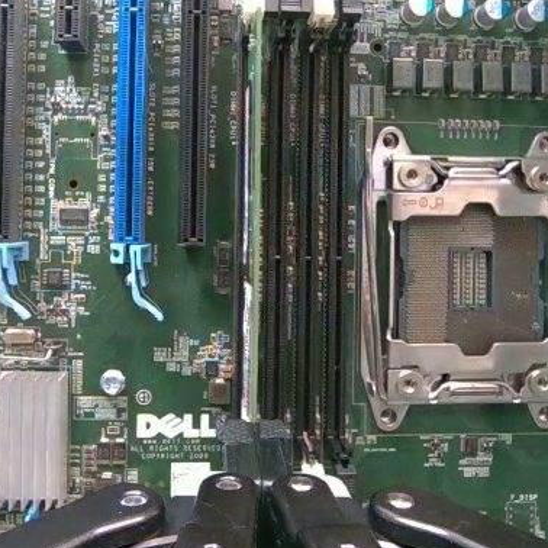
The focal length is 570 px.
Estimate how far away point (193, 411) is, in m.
0.192
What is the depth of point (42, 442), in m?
0.182
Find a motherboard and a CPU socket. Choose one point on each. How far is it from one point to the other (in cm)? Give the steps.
Motherboard: pixel (160, 168), depth ≈ 19.3 cm
CPU socket: pixel (468, 251), depth ≈ 19.6 cm
Difference in the image plane ≈ 10.9 cm
Depth difference = 19.6 - 19.3 = 0.3 cm
Total distance = √(difference in the image plane² + depth difference²) = √(10.9² + 0.3²) = 10.9 cm
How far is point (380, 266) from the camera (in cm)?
19.4
